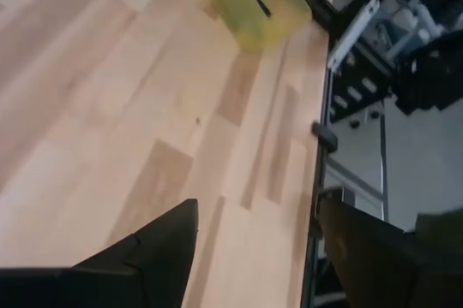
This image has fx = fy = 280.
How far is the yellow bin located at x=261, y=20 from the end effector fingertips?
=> 35.8 cm
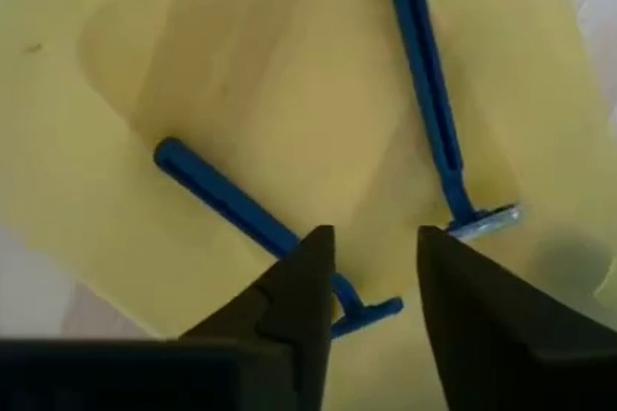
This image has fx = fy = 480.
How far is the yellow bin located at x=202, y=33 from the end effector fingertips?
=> 9.2 cm
